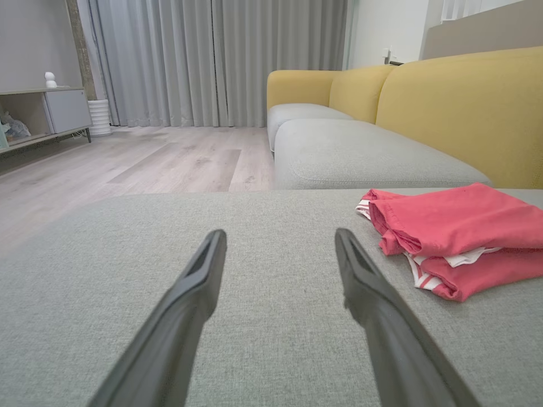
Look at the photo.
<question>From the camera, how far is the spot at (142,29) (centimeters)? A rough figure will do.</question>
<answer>324 cm</answer>
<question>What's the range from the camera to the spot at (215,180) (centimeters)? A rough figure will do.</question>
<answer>169 cm</answer>
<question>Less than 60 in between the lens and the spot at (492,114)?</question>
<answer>Yes</answer>
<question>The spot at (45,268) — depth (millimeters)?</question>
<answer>286 mm</answer>
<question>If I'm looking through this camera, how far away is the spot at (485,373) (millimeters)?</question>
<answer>172 mm</answer>
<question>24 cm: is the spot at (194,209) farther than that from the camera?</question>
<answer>Yes</answer>
